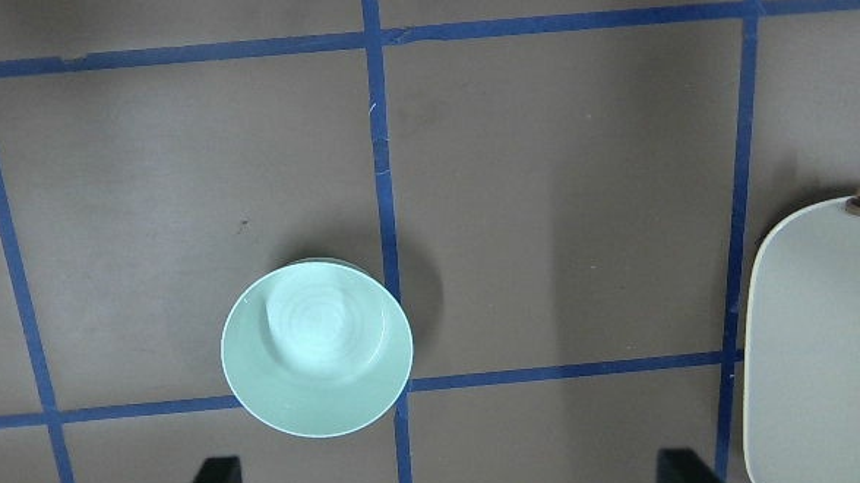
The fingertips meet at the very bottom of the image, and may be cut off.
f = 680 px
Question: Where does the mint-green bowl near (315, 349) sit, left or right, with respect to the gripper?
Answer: Pretty sure it's left.

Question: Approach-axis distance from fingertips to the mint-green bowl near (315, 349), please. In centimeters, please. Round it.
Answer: Around 30 cm to go.

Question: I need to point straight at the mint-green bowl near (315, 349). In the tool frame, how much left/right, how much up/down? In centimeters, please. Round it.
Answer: You'd move 7 cm to the left and 6 cm down.

